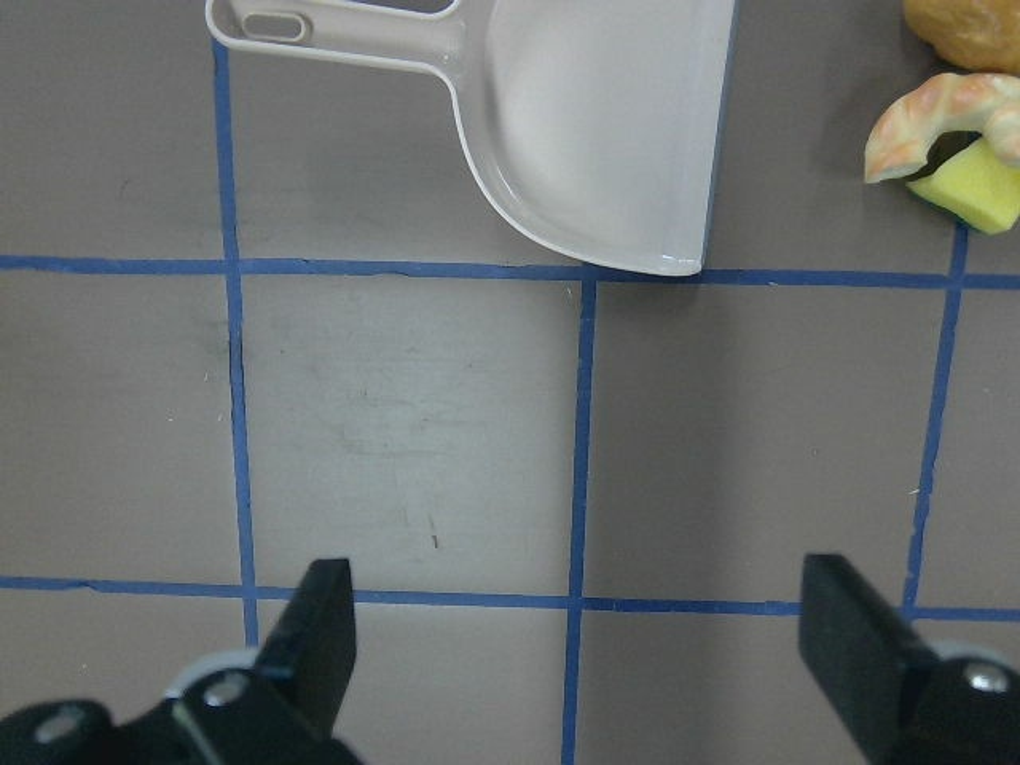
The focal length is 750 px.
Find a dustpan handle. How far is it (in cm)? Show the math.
Position in the image: (335, 31)
Opposite edges: (217, 38), (462, 38)
Span in pixels = 462 - 217 = 245 px
True span ≈ 12.7 cm
Distance = focal length × true span / span in pixels = 750 × 12.7 / 245 = 38.9 cm
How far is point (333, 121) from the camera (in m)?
0.477
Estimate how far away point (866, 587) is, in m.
0.123
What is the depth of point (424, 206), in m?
0.486
